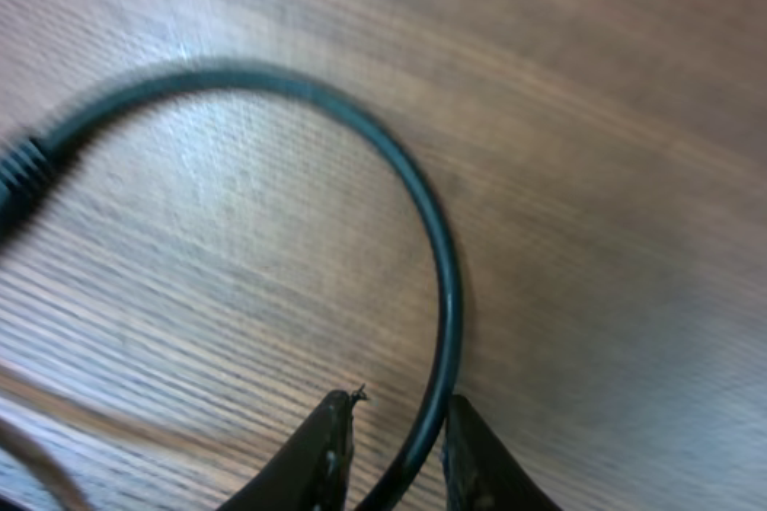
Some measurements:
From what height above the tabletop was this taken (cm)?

11.9

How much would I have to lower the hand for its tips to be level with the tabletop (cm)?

2.7

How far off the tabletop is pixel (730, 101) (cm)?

0.0

